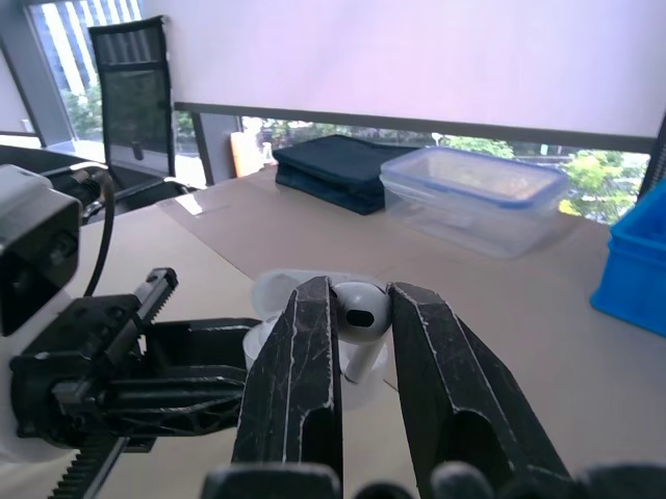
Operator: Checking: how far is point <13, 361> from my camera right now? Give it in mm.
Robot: Approximately 145 millimetres.
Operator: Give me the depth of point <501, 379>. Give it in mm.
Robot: 63 millimetres from the camera.
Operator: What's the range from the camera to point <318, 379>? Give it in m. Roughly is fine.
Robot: It's 0.06 metres away.
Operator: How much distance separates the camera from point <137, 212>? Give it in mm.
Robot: I'd say 707 millimetres.
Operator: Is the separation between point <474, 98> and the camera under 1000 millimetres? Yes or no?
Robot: Yes.
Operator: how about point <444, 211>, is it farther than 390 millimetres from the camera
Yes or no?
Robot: Yes.
